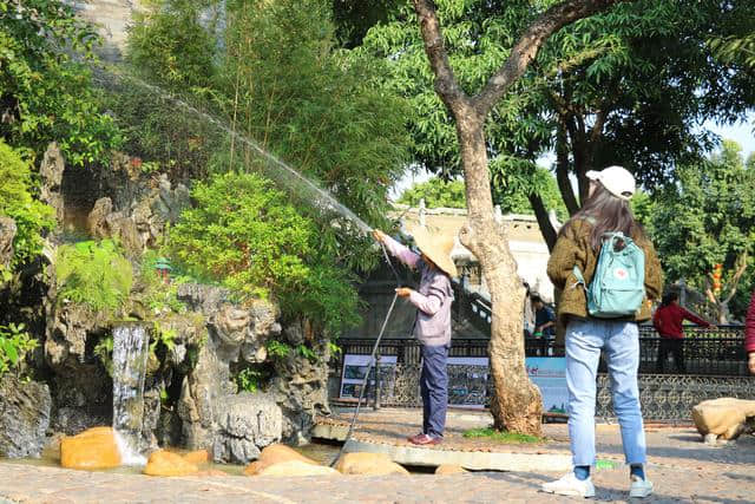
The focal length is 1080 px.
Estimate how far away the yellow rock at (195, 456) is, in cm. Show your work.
Edge pixels: (182, 457), (209, 454)
Actual size ≈ 34.2 cm
Size in the image = √((209 − 182)² + (457 − 454)²) = 27 px
Depth = focal length × actual size ÷ size in the image = 1080 × 34.2 ÷ 27 = 1368.0 cm
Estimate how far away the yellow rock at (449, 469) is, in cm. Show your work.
Edge pixels: (434, 472), (466, 469)
Actual size ≈ 31.4 cm
Size in the image = √((466 − 434)² + (472 − 469)²) = 32 px
Depth = focal length × actual size ÷ size in the image = 1080 × 31.4 ÷ 32 = 1059.8 cm
